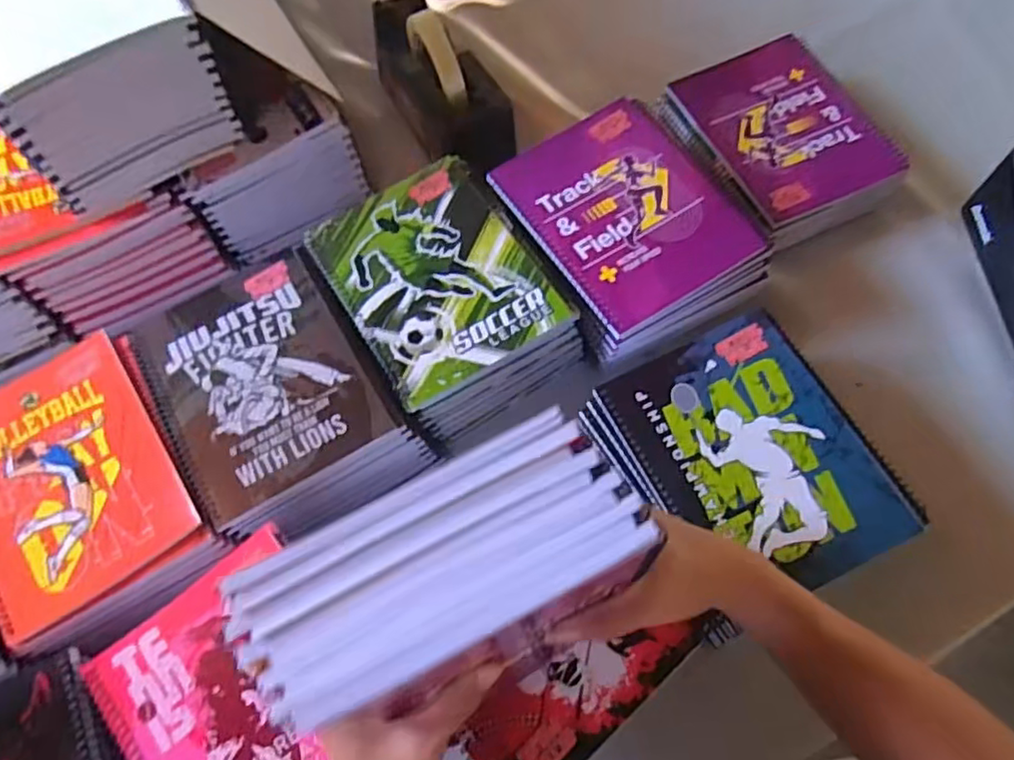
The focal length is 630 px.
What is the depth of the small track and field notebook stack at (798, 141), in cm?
62.2
